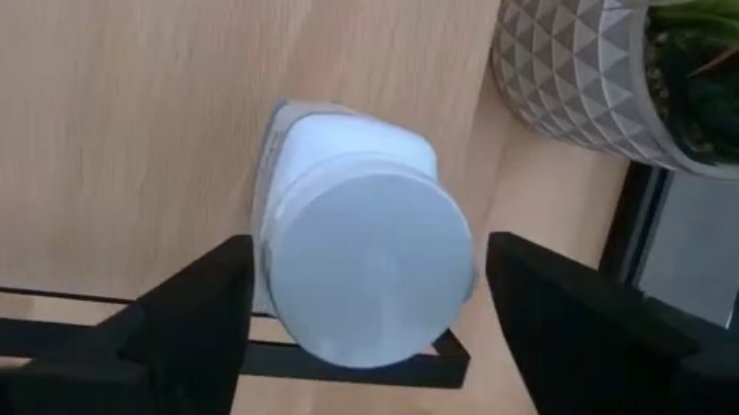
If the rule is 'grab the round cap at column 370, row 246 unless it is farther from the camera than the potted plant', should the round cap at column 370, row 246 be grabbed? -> yes
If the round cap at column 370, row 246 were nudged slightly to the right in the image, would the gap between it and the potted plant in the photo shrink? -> yes
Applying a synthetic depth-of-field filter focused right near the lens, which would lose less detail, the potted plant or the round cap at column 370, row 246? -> the round cap
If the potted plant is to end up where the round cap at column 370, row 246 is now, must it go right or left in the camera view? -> left
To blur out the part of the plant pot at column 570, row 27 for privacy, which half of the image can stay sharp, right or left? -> left
